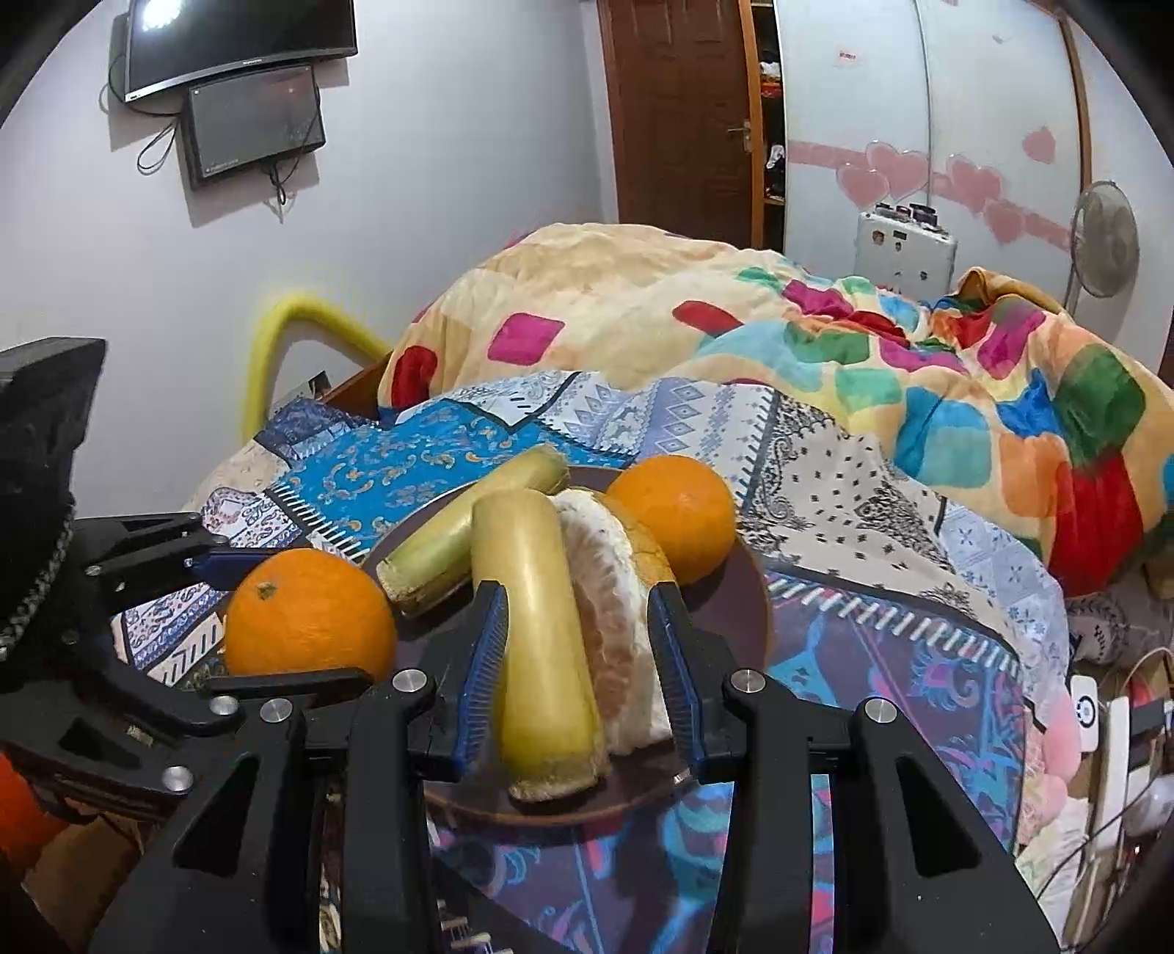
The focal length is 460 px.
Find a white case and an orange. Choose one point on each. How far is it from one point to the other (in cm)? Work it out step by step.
White case: pixel (907, 256), depth ≈ 104.3 cm
Orange: pixel (679, 498), depth ≈ 18.6 cm
Gap across the image ≈ 129.6 cm
Depth gap = 104.3 − 18.6 = 85.7 cm
Total distance = √(gap across the image² + depth gap²) = √(129.6² + 85.7²) = 155.4 cm
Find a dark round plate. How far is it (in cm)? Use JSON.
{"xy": [727, 604], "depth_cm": 18.8}
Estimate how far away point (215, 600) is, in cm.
22.2
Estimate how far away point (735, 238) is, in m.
2.113
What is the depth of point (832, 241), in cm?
142.8
